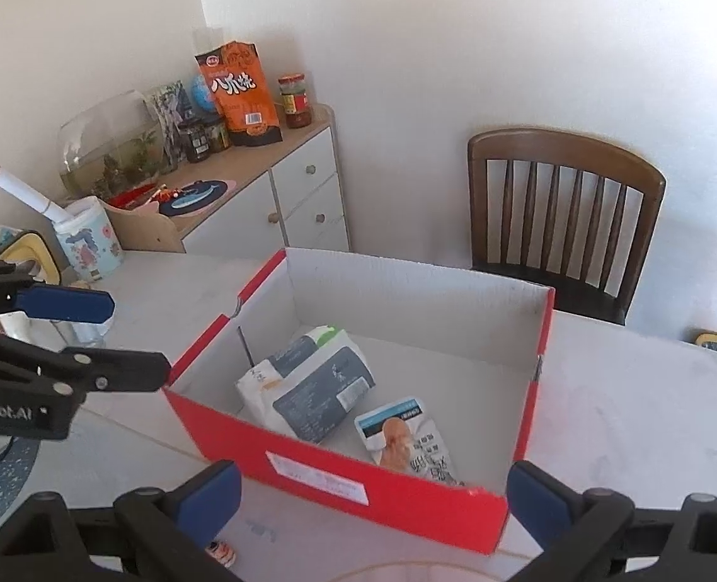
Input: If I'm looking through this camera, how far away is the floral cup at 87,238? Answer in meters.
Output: Around 0.695 m.
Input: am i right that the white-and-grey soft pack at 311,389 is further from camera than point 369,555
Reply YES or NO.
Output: YES
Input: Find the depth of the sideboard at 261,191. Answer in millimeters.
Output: Looks like 957 mm.
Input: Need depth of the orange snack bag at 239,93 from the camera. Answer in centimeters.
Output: The depth is 101.5 cm.
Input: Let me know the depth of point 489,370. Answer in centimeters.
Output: 46.2 cm or so.
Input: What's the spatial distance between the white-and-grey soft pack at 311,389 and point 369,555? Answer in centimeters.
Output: About 15.8 cm.
